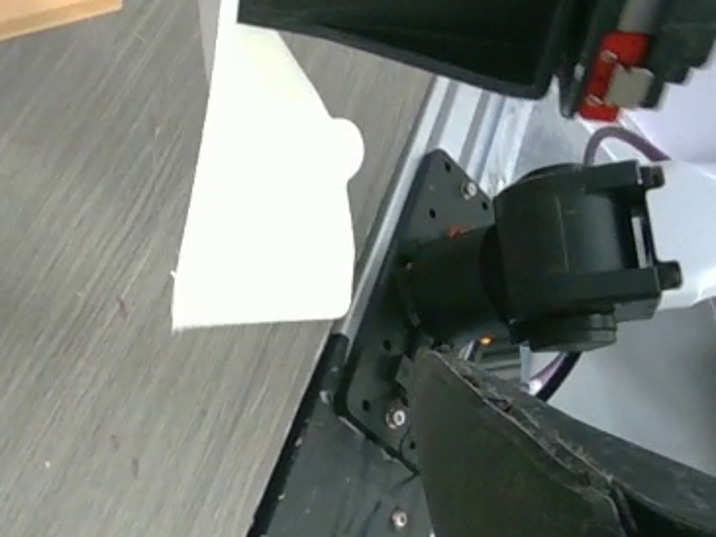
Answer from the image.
Depth of point <93, 244> from the viewer? (Unit: cm) A rough figure will do. Leave out the unit.
38
Range to point <540, 298>? (Unit: cm) A rough figure will do. Leave out the unit.
43
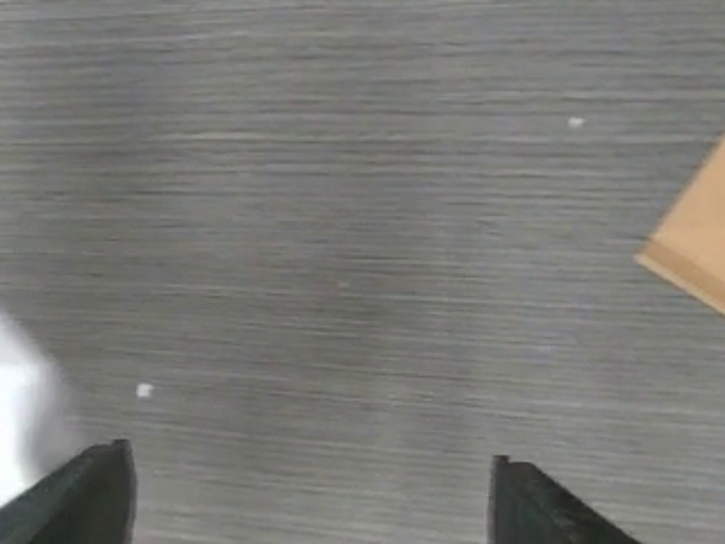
Depth of point <248, 160> from the viewer? (Unit: cm) A rough figure will do. Leave out the unit.
35
Range to point <98, 144>? (Unit: cm) A rough figure will do. Leave out the unit.
36
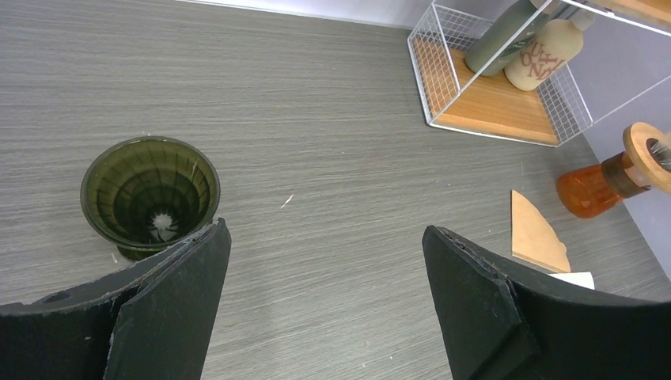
Depth of point <219, 131> from the viewer? (Unit: cm) A rough figure will do. Leave out the unit.
42
Range to point <604, 217>? (Unit: cm) A rough figure will do. Leave out the unit.
63
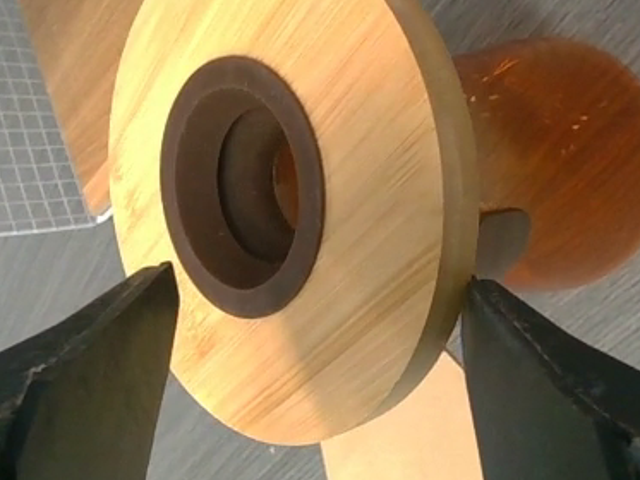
Depth of point <67, 374> from the viewer? (Unit: cm) A rough figure will do. Leave out the unit.
9
Range to point <591, 16>? (Unit: cm) A rough figure will do. Leave out the unit.
25
